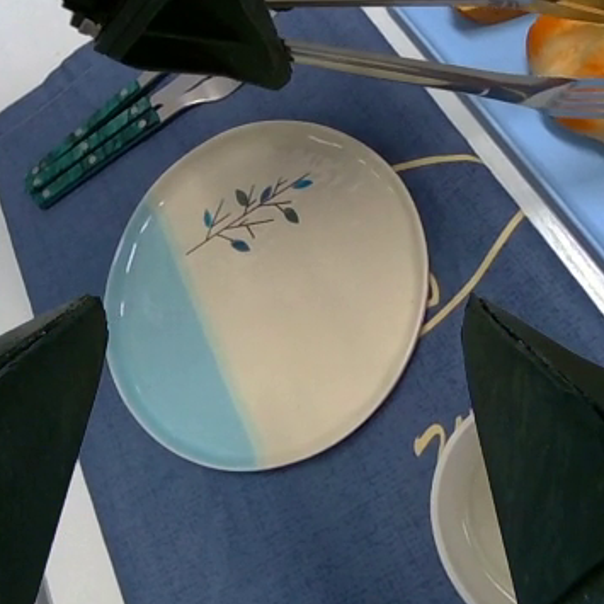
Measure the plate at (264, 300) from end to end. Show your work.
Physical size ≈ 20.7 cm
Edge pixels: (199, 463), (332, 130)
Size in pixels = √((332 − 199)² + (463 − 130)²) = 359 px
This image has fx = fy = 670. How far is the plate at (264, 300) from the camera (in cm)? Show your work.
Depth = focal length × physical size ÷ size in pixels = 670 × 20.7 ÷ 359 = 38.6 cm
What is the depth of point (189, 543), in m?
0.365
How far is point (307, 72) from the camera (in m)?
0.435
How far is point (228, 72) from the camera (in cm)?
28.9
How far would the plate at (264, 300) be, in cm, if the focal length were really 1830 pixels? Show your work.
Depth = focal length × physical size ÷ size in pixels = 1830 × 20.7 ÷ 359 = 105.5 cm
